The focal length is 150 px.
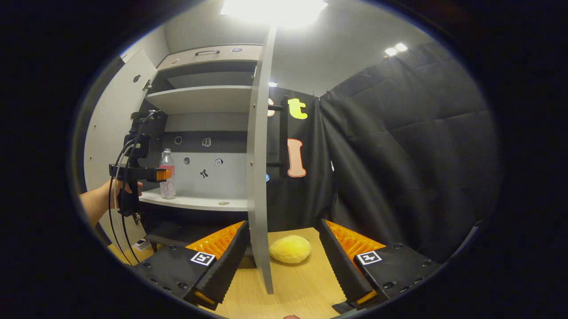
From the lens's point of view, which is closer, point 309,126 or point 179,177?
point 179,177

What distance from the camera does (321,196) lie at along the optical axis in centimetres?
98.7

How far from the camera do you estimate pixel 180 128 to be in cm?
61.5

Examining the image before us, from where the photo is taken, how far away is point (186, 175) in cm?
62.6

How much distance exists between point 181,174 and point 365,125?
1.162m

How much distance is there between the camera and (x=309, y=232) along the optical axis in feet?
2.688

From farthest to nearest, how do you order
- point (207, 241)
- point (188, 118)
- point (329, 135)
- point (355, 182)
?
point (329, 135) > point (355, 182) > point (188, 118) > point (207, 241)

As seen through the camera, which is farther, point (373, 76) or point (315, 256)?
point (373, 76)

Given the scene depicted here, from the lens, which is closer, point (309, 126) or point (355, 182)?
point (355, 182)

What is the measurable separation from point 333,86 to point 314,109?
0.375 m

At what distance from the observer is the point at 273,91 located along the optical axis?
1.114 metres

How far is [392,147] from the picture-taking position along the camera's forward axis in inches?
24.94

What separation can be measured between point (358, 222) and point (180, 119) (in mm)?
1333

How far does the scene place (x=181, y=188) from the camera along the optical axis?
0.609m

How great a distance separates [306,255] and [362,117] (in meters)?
0.971

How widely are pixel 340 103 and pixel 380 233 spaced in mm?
1109

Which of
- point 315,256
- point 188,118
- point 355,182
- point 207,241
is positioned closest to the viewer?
point 207,241

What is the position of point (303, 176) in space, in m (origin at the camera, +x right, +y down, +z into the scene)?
(0.130, 0.106, 0.975)

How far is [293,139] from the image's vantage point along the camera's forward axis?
1005 mm

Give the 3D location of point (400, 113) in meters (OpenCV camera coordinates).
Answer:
(0.656, -0.315, 0.554)

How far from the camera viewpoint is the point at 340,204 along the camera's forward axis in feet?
3.147

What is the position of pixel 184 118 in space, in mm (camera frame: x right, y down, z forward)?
(-567, -288, 623)

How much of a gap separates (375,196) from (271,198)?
0.657 metres
